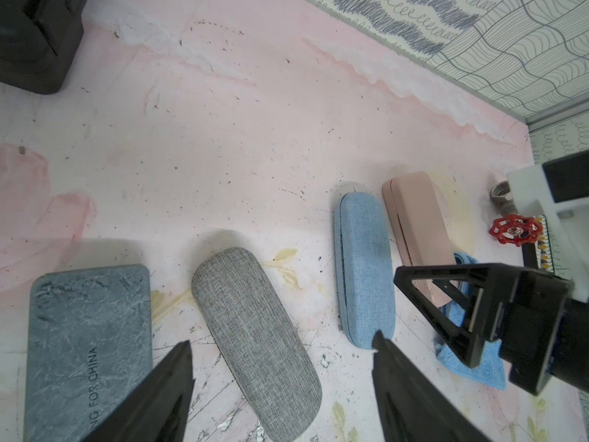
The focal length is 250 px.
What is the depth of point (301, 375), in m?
0.21
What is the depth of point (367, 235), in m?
0.27
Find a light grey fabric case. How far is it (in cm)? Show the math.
Pixel: (256, 337)
Endpoints: (226, 362), (293, 326)
Span in pixels = √((293 - 226)² + (362 - 326)²) = 76 px
Physical span ≈ 6.1 cm
Distance = focal length × physical span / span in pixels = 250 × 6.1 / 76 = 20.1 cm
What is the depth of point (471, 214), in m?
0.42
